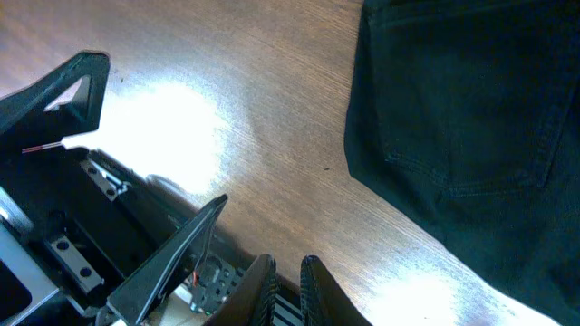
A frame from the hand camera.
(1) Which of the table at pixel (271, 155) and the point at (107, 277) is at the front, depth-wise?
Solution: point at (107, 277)
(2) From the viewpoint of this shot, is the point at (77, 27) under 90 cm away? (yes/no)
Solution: Yes.
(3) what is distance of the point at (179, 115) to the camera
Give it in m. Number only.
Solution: 0.382
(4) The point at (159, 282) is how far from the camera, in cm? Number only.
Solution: 15.1
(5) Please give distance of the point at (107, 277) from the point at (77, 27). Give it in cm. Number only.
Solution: 39.9
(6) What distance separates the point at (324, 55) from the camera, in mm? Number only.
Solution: 299
